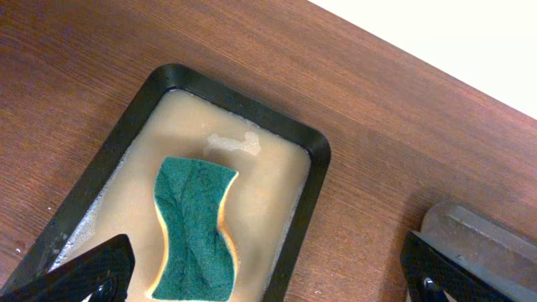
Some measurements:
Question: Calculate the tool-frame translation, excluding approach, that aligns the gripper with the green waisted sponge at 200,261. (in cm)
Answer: 5.5 centimeters to the left, 10.4 centimeters down

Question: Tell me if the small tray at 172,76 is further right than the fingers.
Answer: No

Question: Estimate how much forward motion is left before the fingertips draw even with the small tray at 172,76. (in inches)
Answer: 8.3 inches

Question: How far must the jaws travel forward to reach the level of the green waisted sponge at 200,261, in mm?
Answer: 88 millimeters

